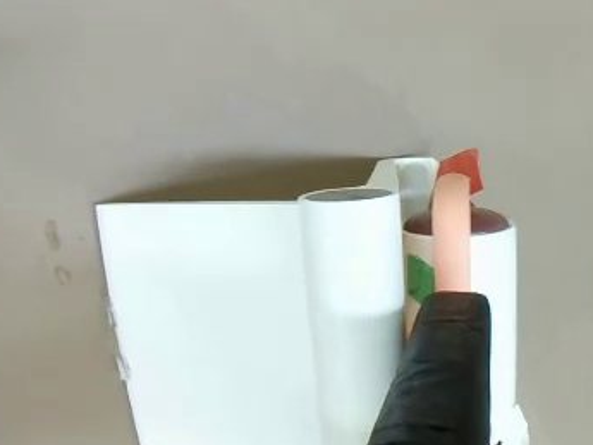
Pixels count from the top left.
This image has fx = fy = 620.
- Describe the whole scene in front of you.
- A flat white panel with a white tube along its edge stands out against a plain greyish-beige surface. To its right is another white cylinder with a dark reddish top, with small red and green pieces near it. A black and pale pink finger-like part reaches in from the bottom, over the second cylinder.
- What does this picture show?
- It shows a white panel and two white cylinders against a plain greyish-beige surface, with a black and pink finger-like part in front of one cylinder.
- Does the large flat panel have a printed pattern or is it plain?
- Plain white, no visible pattern
- What's the depth of the spot at [164, 347] in this frame, in cm? Reply in plain English.
- Close to 20.9cm.
